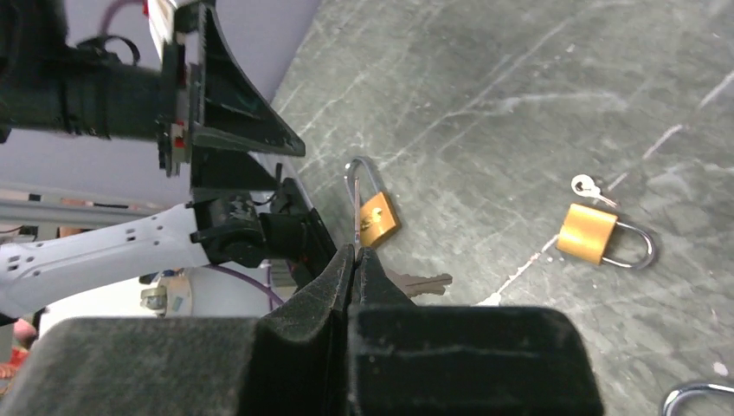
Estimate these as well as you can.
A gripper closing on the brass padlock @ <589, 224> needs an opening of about 34 mm.
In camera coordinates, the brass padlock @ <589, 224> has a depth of 263 mm.
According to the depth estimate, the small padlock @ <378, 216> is 415 mm from the camera.
